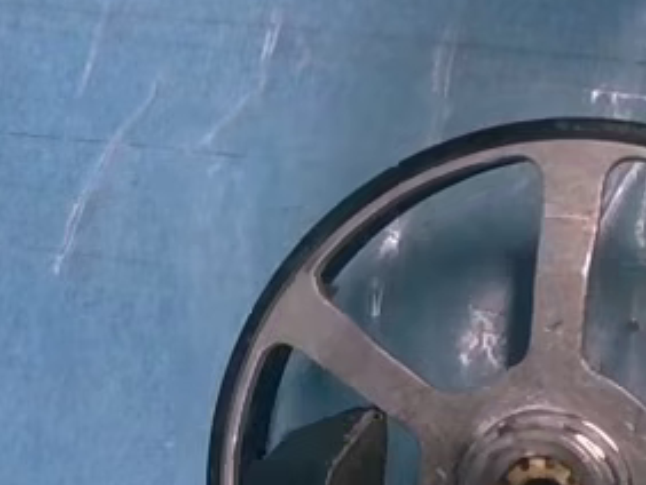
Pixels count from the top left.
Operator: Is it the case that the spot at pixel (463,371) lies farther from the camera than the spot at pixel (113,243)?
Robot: Nope
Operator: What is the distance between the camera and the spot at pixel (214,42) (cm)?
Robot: About 14.9 centimetres
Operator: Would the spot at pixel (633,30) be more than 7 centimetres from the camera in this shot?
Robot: Yep
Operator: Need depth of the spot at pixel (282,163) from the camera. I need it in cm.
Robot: About 14.1 centimetres
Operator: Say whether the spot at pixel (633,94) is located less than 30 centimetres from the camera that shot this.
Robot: Yep
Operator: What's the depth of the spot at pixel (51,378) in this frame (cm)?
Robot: About 14.0 centimetres
